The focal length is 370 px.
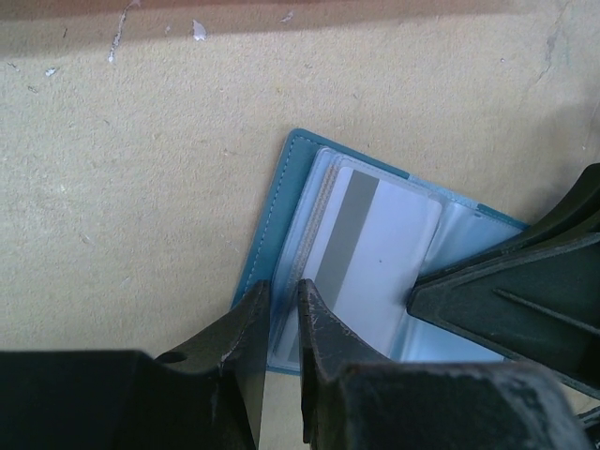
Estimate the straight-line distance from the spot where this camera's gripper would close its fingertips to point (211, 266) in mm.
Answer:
31

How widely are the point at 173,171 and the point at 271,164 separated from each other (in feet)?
0.128

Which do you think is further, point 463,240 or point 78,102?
point 463,240

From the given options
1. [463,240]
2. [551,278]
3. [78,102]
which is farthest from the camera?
[463,240]

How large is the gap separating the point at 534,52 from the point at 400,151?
100mm

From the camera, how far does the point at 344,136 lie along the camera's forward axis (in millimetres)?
163

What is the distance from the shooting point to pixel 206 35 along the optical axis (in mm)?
138

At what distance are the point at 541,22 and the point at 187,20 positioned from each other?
184 mm

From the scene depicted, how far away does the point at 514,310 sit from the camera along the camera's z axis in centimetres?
15.3

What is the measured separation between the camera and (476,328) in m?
0.155

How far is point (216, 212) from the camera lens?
0.148 m

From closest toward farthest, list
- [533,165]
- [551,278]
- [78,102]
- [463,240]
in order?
[78,102]
[551,278]
[463,240]
[533,165]

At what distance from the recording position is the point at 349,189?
155 millimetres

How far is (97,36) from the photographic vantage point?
0.126 metres

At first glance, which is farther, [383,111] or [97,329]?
[383,111]

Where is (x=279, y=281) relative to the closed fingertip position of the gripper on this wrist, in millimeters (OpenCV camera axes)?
(-2, -2, 6)

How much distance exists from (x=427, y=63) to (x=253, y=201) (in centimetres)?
10.6

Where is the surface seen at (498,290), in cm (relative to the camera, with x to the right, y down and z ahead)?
(8.2, 2.6, 15.3)

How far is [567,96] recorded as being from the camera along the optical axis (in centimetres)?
20.7

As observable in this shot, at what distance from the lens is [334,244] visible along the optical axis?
0.514 feet

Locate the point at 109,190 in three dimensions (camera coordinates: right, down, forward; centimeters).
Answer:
(-7.2, -1.4, 13.3)

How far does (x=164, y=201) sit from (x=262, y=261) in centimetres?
4.6

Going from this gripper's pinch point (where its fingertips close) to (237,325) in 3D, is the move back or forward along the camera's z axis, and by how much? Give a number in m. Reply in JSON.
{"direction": "back", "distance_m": 0.054}

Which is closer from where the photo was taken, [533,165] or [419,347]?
[419,347]

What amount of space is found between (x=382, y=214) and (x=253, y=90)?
0.246ft

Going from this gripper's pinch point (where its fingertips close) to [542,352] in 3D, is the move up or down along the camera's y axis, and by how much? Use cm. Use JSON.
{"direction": "down", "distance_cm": 2.8}

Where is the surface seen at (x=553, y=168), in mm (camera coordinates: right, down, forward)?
(145, -35, 210)
